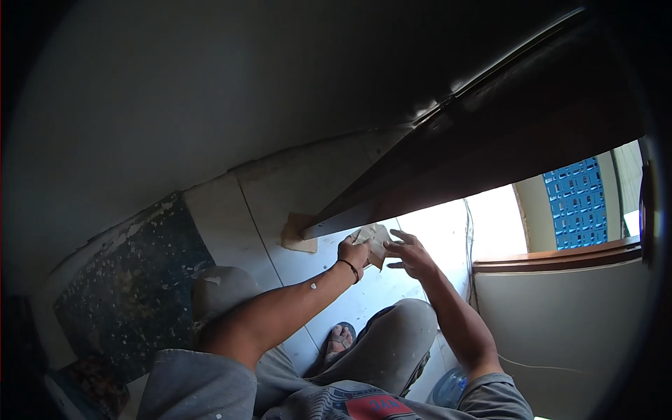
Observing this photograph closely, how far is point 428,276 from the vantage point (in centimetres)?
41.5

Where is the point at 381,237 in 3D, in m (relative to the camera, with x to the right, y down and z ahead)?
(0.135, 0.054, 0.544)

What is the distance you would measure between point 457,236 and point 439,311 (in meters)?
0.739

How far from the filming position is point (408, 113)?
3.176 feet

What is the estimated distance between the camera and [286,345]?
2.035 feet

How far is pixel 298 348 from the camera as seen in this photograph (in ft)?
2.082

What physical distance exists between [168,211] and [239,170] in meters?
0.285

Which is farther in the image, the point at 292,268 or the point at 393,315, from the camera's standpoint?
the point at 292,268

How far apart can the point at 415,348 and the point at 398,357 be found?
0.037 m

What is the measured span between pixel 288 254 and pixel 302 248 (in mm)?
48

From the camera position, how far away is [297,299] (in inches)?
12.24

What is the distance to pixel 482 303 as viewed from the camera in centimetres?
90.5

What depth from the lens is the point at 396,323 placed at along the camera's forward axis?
354 millimetres

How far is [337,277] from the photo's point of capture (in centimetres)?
39.9

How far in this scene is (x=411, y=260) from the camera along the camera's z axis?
0.447 meters

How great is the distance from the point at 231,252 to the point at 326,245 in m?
0.313

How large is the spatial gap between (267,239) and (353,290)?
346mm

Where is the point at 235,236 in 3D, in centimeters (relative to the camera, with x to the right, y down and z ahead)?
(-29.5, 6.4, 63.2)

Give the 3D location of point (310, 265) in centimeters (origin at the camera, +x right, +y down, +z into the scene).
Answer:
(-5.9, 16.2, 69.0)

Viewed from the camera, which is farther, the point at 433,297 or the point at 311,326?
the point at 311,326

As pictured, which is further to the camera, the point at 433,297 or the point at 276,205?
the point at 276,205
